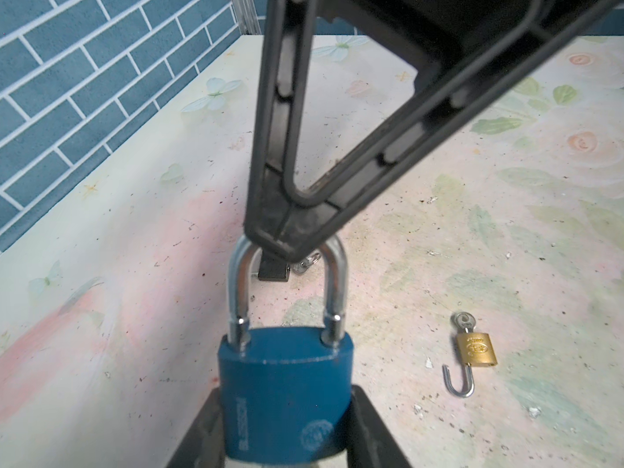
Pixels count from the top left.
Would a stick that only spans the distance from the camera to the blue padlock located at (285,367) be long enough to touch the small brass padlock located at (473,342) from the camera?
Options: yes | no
no
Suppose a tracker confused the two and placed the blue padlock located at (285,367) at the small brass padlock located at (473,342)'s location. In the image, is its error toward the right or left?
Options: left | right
right
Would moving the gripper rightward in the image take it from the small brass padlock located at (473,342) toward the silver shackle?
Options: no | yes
no
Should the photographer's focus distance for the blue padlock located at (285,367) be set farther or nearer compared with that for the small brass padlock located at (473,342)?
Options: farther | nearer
nearer
